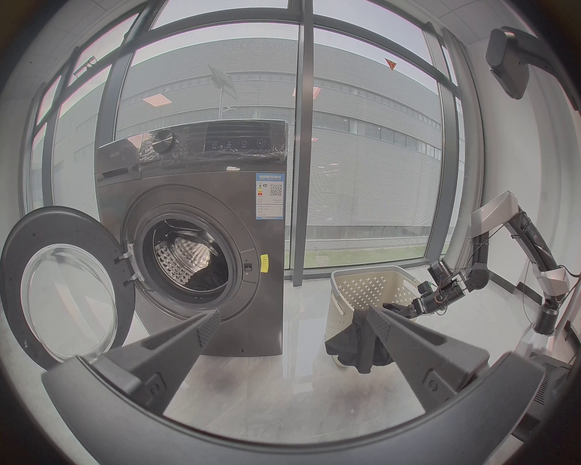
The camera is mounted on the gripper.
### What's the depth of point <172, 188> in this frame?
About 323 millimeters.

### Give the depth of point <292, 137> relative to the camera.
About 890 millimeters.

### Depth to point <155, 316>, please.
About 427 millimeters.

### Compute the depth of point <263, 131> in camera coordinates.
About 316 millimeters.

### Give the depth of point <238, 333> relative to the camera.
About 487 millimeters.

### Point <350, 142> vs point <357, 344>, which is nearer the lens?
Point <357, 344>.

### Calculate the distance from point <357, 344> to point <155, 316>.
About 697 millimeters.

